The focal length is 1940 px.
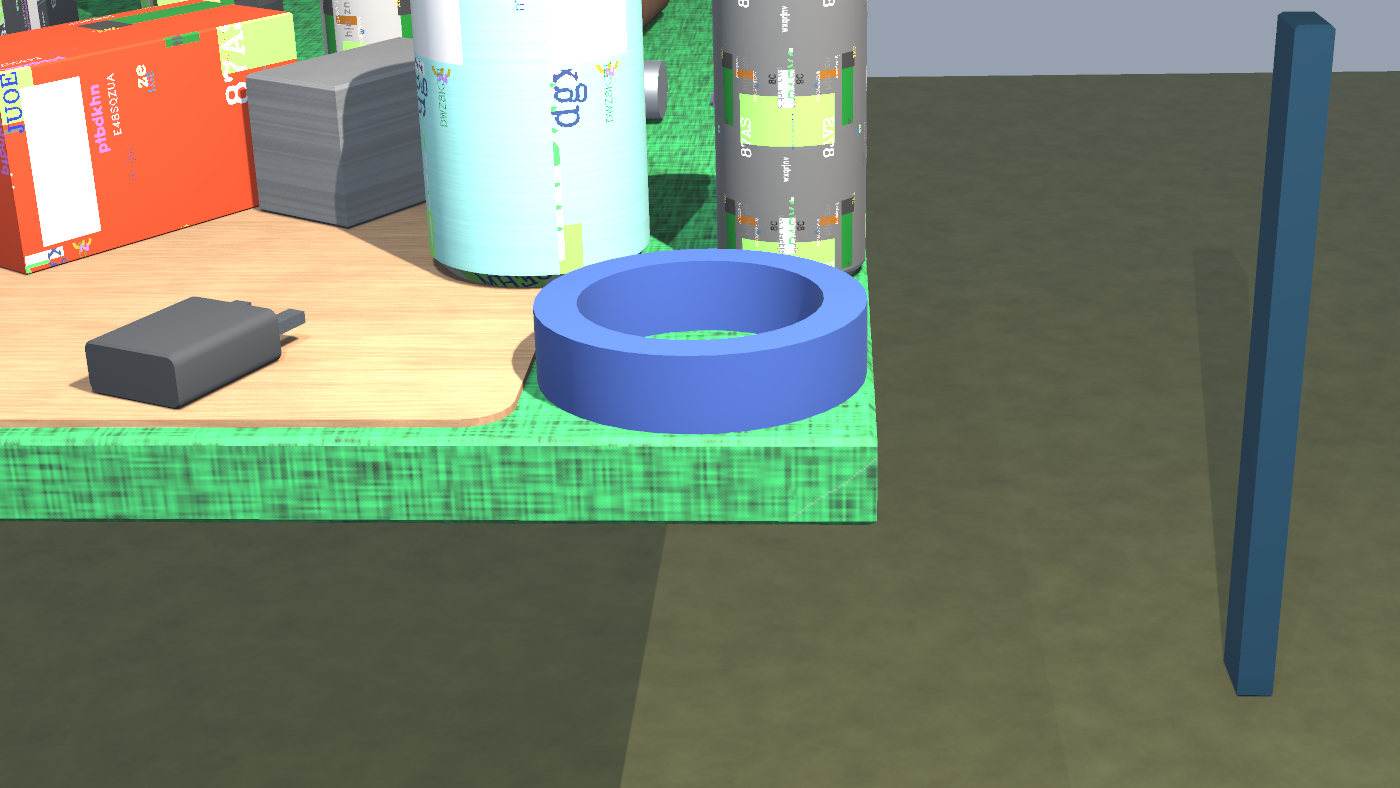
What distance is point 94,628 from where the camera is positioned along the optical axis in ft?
7.93

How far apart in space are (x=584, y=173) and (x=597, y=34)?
0.05 m

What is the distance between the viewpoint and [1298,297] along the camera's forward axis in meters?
2.02

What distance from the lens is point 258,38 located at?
2.512ft

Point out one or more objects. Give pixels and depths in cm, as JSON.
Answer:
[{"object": "charger", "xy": [186, 350], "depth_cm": 57.6}]

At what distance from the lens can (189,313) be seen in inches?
23.86

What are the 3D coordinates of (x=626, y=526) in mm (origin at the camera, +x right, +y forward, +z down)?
(-101, 2656, 182)

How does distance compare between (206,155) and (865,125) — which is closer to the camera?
(865,125)

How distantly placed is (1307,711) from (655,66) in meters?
1.53

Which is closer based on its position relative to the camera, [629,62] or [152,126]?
[629,62]

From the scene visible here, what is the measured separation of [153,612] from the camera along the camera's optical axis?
2453 mm

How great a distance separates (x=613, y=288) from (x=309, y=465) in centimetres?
11.7

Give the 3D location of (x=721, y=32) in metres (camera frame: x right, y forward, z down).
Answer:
(0.007, 0.656, -0.122)

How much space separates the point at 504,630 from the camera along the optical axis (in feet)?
7.83

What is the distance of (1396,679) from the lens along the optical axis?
2223mm

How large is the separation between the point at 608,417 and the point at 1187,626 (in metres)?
1.91

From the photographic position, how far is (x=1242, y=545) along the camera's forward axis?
2.16m

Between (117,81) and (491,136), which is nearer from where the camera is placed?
(491,136)
